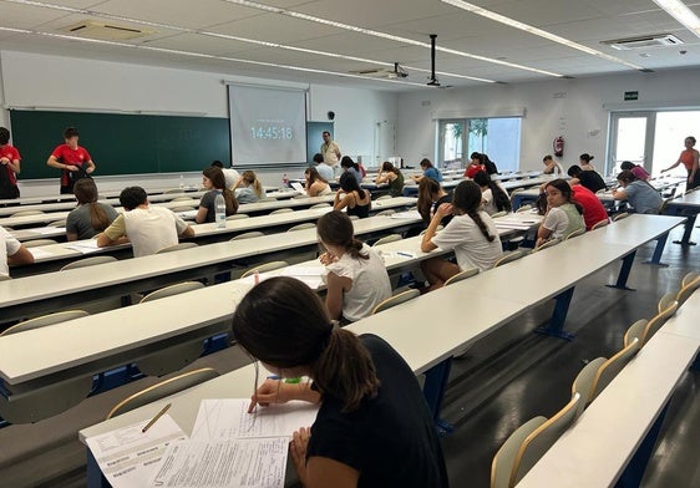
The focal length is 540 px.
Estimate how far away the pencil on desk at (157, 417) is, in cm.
163.1
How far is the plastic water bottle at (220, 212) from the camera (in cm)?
531.6
